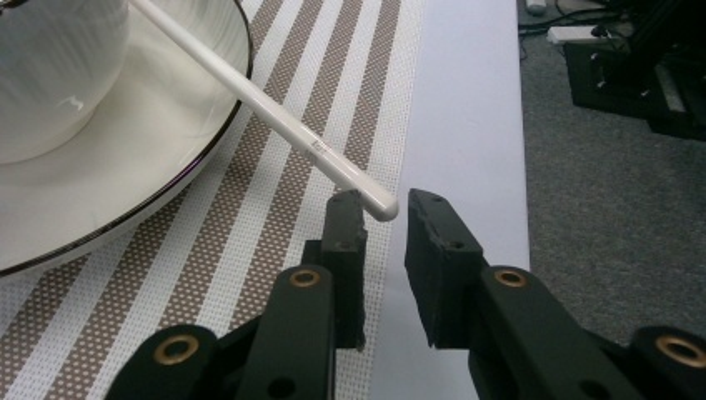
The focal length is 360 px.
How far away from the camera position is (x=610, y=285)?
2.716ft

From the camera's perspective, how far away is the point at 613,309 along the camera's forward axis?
80.0 cm

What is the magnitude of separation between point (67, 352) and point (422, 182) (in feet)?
0.453

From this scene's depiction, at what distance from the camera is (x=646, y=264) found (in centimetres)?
86.1

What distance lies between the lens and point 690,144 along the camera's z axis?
42.06 inches

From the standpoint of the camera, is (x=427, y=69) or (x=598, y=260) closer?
(x=427, y=69)

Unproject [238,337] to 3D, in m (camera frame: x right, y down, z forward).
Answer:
(-0.021, 0.025, 0.065)

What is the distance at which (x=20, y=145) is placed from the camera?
0.108m

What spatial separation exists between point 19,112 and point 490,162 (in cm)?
16.7

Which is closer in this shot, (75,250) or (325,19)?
(75,250)

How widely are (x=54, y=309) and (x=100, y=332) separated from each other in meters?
0.019

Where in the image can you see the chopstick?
(267, 104)

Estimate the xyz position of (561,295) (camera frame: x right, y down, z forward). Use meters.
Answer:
(0.472, 0.217, 0.809)

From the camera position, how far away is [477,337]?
0.073 meters

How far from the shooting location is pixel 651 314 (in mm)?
800

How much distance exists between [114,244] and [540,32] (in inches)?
59.58

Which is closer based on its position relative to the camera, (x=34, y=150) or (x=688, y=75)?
(x=34, y=150)

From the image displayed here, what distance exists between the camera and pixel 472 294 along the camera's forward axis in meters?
0.075
